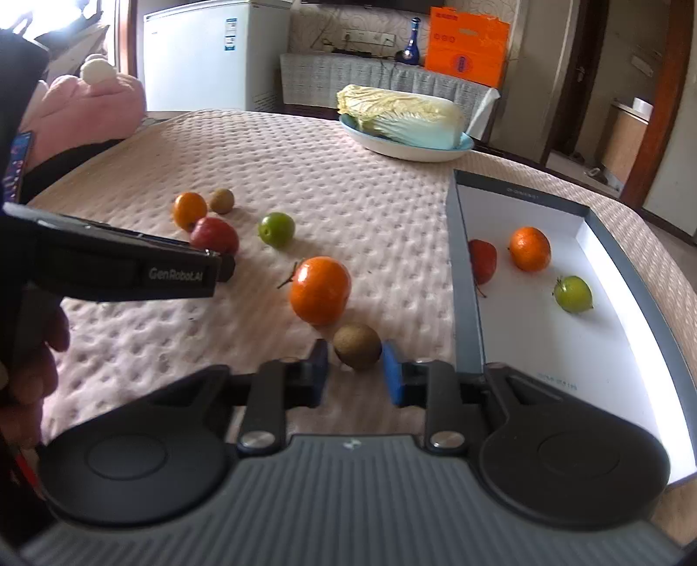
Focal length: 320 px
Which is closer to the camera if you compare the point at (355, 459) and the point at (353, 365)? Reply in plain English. the point at (355, 459)
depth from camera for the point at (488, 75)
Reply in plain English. Around 133.7 cm.
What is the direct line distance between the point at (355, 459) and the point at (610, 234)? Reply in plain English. Roughly 32.8 cm in a straight line.
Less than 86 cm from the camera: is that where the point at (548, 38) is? No
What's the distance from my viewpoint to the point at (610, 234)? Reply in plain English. I'd say 24.5 cm.
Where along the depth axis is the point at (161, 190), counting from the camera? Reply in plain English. About 29.8 cm.
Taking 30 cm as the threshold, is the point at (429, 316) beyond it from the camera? No
